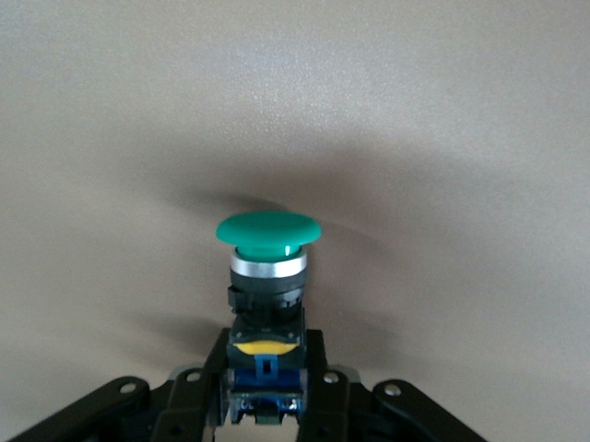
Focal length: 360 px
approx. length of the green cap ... 3.6 cm
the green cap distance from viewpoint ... 12.3 cm
